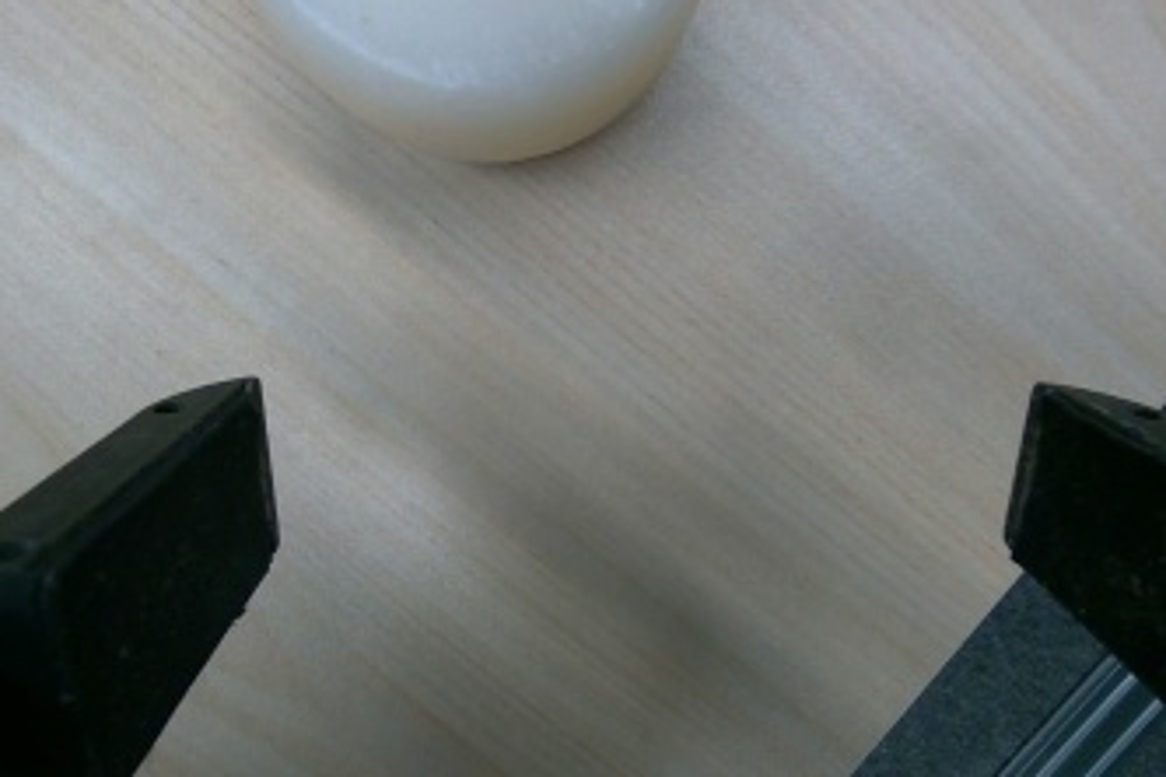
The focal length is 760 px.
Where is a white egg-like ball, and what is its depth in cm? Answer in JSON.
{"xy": [484, 43], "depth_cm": 9.3}
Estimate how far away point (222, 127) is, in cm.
13.1
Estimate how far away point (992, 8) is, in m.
0.130
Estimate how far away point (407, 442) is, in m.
0.136
